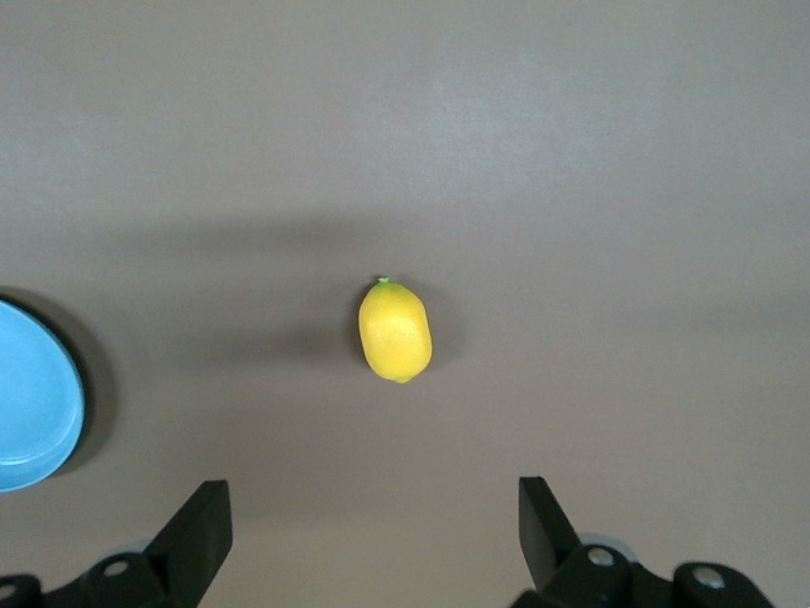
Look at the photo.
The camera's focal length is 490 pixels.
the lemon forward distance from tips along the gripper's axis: 245mm
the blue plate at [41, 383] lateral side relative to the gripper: Left
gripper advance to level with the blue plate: 294mm
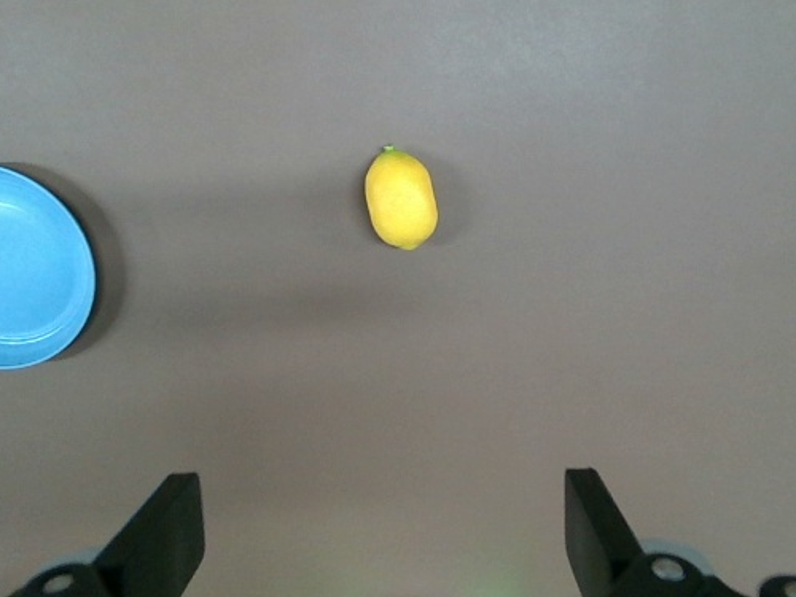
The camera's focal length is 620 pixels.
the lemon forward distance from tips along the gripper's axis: 371mm
